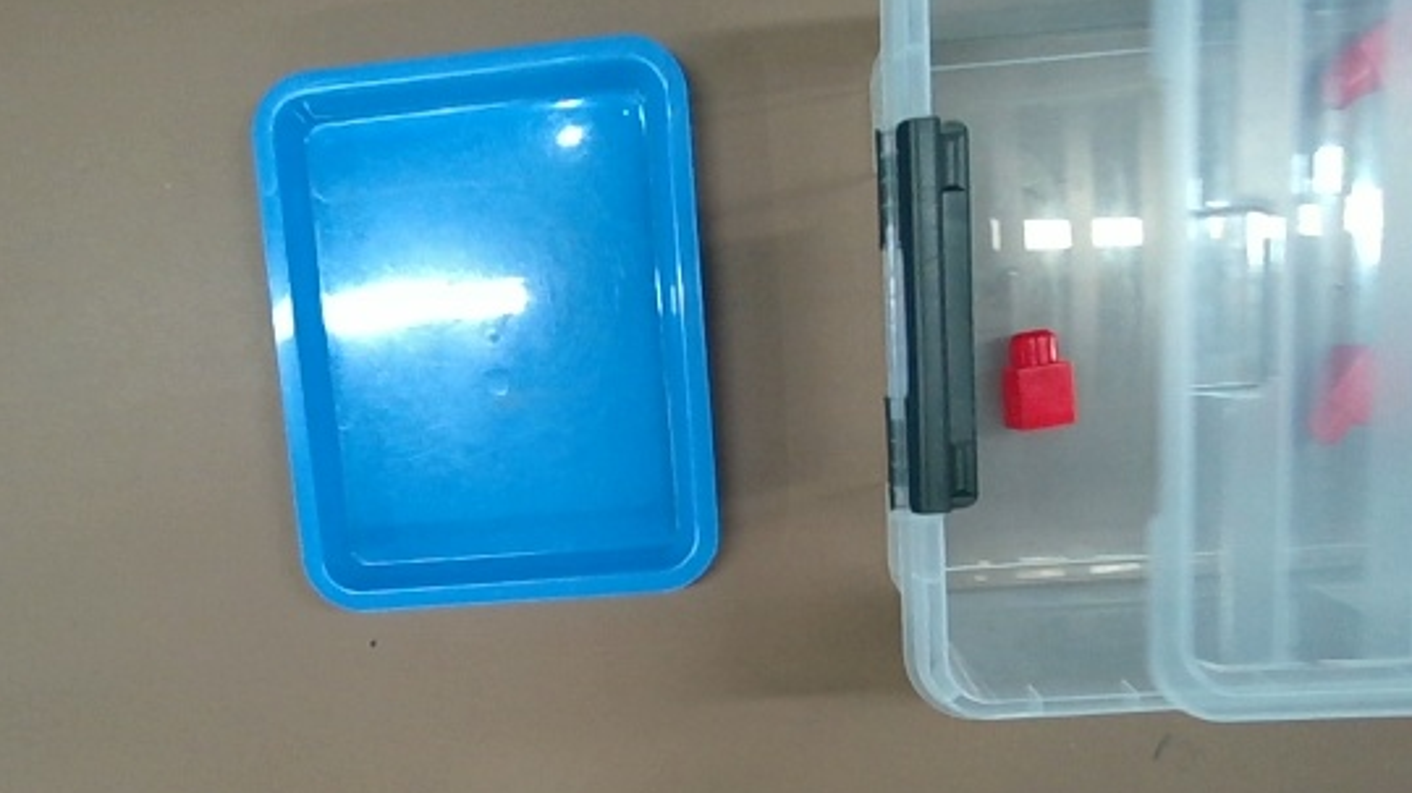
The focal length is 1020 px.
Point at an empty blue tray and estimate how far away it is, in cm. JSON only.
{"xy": [483, 365], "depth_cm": 64.6}
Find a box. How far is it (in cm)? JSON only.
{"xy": [918, 624], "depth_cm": 48.5}
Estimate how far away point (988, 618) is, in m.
0.625
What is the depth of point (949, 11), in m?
0.553
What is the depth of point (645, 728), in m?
0.672
